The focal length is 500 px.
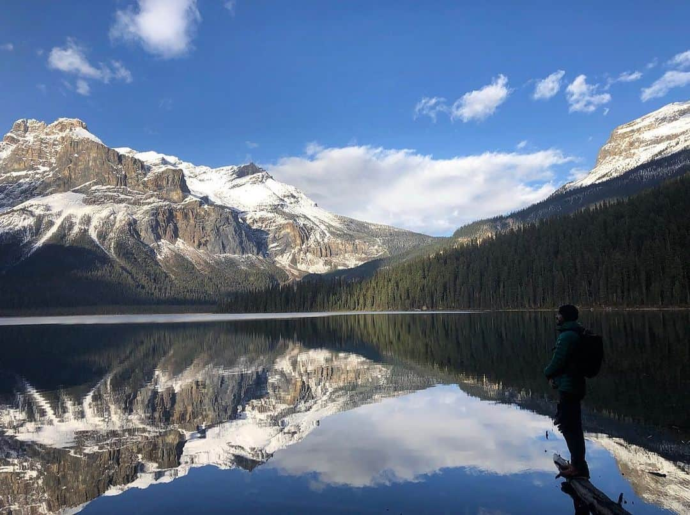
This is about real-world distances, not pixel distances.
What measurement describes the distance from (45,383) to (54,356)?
61.8 ft

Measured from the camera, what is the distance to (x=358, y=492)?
1168cm

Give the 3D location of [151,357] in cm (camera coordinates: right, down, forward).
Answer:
(-1696, 872, 4334)

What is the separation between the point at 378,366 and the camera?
33.2m

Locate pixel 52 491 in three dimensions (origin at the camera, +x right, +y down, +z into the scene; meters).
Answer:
(-7.32, 5.84, 12.41)

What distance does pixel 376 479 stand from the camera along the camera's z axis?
12562mm

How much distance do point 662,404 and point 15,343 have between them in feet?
233

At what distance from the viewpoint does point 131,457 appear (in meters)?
14.9

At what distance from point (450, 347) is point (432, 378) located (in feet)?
50.7

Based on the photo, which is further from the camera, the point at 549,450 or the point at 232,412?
the point at 232,412

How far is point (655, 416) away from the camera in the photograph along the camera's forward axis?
16188mm

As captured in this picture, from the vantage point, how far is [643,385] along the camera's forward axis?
2086 centimetres

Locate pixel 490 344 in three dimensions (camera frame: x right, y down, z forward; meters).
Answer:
(12.38, 7.37, 42.03)

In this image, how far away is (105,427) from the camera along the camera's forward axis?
1880 centimetres

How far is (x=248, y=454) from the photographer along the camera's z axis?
14.8m

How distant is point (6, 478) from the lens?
43.8ft

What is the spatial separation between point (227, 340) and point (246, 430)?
141ft

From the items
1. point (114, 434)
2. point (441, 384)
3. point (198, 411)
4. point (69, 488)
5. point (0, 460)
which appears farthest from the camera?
point (441, 384)

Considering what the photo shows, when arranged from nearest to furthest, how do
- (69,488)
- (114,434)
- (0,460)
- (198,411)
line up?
1. (69,488)
2. (0,460)
3. (114,434)
4. (198,411)

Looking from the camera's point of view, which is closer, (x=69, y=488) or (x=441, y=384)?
(x=69, y=488)

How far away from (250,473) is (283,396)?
10654 mm

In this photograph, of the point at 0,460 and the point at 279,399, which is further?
the point at 279,399

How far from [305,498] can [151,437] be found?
8041 millimetres
